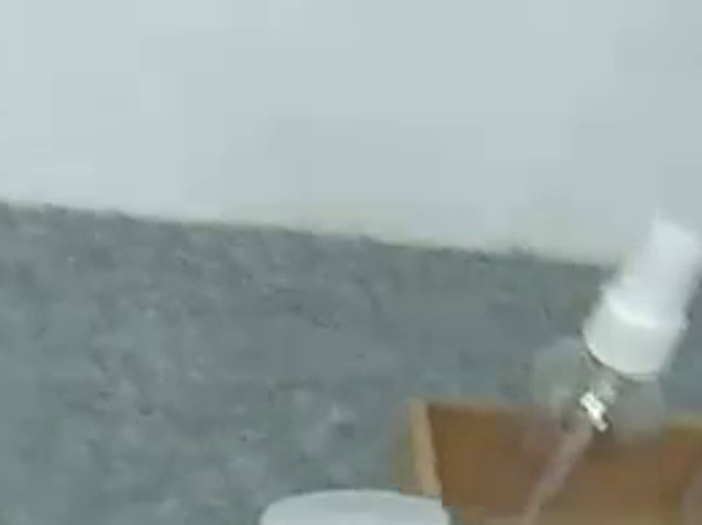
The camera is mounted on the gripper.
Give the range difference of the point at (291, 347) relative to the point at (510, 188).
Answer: -7.9 cm
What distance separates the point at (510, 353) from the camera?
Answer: 47.0 cm
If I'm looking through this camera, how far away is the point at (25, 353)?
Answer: 43.5 cm
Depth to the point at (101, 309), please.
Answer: 45.5 cm
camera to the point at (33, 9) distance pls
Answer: 47.5 cm
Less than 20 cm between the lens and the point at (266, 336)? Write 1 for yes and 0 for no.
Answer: 0
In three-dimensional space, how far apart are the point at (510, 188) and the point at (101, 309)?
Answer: 18.6 cm
